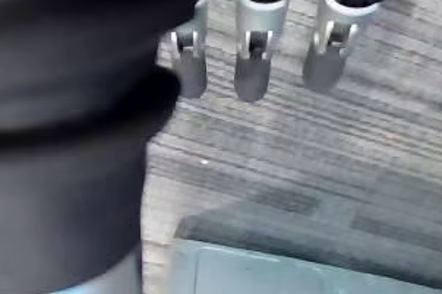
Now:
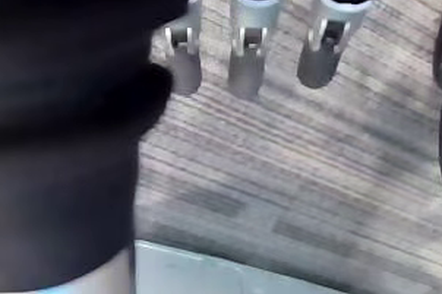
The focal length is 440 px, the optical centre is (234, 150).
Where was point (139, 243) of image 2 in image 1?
[215, 247]
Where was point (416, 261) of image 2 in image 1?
out of view
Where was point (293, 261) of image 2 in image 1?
[377, 257]
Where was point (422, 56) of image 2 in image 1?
out of view
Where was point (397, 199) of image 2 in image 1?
out of view
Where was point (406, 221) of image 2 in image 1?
out of view
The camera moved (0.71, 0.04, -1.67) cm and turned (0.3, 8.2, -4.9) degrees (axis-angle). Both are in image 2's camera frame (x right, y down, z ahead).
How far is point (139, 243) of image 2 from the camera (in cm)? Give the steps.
In image 1: (215, 247)
Lens distortion: small
Corrected for the turn = (215, 247) rotated by (-0.3, -8.2, 4.9) degrees = (143, 246)
Disparity in x = 143 - 139 = 4 px, too small to triangulate
Depth ≈ 53.3 cm
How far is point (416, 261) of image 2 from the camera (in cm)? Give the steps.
In image 1: out of view, so can't triangulate
Depth ≈ 60.5 cm
